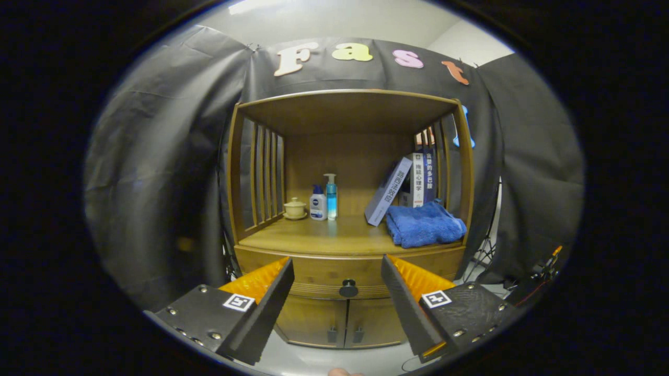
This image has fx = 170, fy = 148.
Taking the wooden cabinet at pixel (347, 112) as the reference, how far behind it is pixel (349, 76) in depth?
218 mm

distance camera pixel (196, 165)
554 mm

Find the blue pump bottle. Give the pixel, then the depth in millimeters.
(331, 196), 621 mm

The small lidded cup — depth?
608 mm

